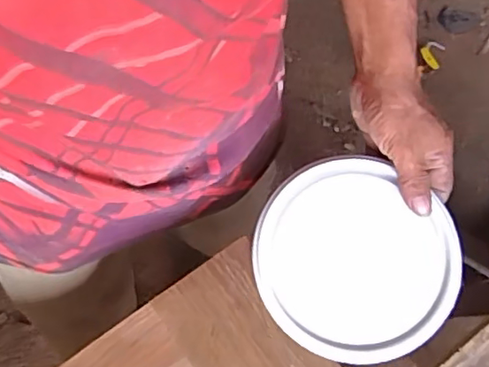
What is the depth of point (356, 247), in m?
0.490
